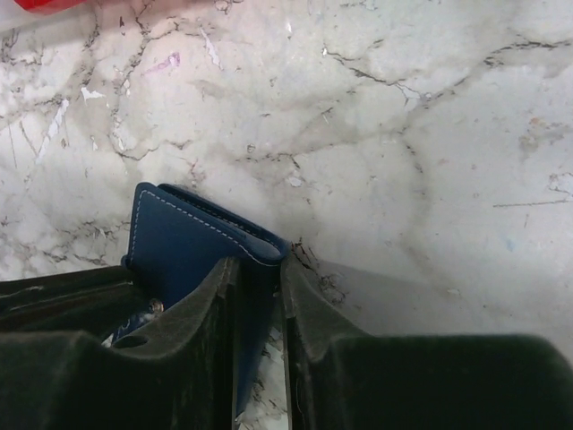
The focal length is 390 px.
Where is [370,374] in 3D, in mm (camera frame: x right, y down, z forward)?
(7, 13, 31)

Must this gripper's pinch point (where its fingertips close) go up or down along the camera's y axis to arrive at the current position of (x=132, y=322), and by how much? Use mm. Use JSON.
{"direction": "down", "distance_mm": 26}

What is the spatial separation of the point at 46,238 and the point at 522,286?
0.273 meters

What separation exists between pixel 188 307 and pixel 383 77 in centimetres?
9.0

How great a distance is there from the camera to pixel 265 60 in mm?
143

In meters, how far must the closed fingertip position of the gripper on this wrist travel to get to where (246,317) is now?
0.023

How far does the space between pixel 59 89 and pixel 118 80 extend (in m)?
0.054

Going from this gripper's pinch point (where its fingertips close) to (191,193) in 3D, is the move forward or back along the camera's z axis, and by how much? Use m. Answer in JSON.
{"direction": "forward", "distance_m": 0.024}

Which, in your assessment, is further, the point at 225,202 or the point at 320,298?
the point at 225,202

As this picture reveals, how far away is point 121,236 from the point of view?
0.693ft

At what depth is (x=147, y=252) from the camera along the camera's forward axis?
172mm

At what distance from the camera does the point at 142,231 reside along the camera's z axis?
170mm

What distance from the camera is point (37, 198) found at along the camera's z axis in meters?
0.253

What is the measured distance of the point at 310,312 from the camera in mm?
91

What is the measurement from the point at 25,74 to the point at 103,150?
3.29 inches

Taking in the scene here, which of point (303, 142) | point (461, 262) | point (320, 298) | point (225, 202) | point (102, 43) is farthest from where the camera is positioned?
point (102, 43)

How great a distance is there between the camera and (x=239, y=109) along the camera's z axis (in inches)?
6.04

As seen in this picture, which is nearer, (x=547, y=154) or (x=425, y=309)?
(x=547, y=154)

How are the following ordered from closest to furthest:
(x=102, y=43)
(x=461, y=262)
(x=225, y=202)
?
(x=461, y=262) < (x=225, y=202) < (x=102, y=43)

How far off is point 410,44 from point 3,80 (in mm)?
259

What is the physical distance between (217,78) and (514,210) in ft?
0.381

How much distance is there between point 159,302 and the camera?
175 mm

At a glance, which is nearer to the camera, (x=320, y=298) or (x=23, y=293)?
(x=320, y=298)

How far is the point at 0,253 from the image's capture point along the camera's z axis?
0.303 meters

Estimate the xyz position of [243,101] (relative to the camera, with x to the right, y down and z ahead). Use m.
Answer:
(-0.017, -0.044, 0.152)

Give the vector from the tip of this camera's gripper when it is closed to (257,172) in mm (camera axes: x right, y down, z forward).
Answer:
(-2, -37, 6)

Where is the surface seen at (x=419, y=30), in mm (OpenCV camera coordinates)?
(39, -54, 115)
